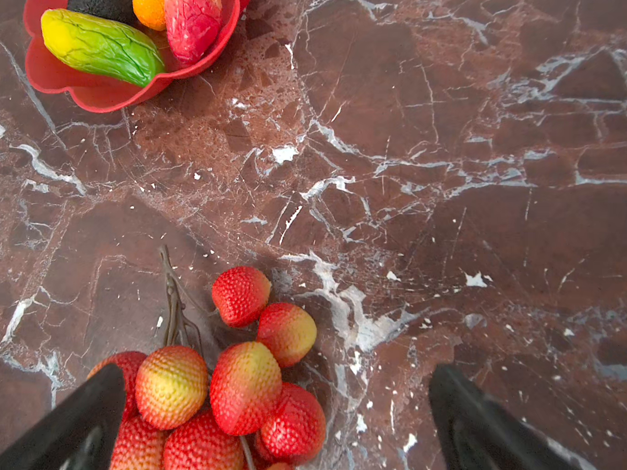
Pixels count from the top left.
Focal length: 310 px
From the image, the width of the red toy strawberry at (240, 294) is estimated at 3.7 centimeters.
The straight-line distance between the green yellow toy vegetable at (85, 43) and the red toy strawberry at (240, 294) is 24.8 centimeters.
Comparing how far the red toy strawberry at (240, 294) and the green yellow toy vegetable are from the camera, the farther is the green yellow toy vegetable.
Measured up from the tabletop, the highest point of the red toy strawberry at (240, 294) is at 3.7 centimeters.
